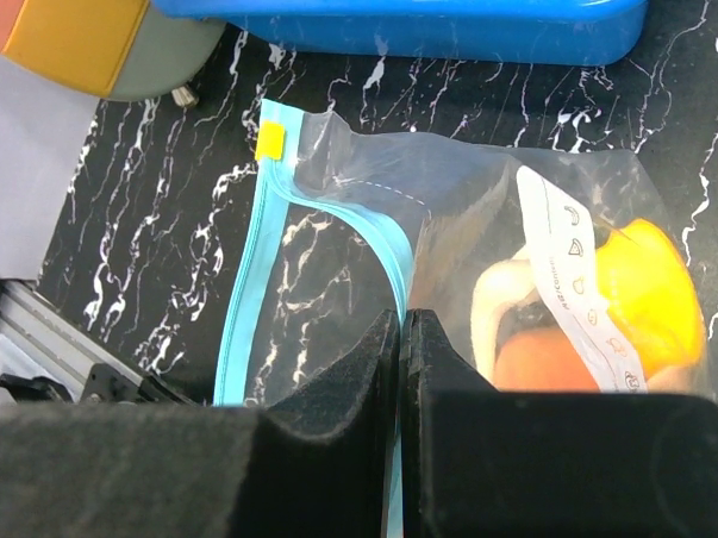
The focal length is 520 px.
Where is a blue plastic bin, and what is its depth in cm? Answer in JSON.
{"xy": [400, 27], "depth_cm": 35.9}
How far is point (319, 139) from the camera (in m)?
0.200
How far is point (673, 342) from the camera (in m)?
0.266
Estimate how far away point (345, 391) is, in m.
0.089
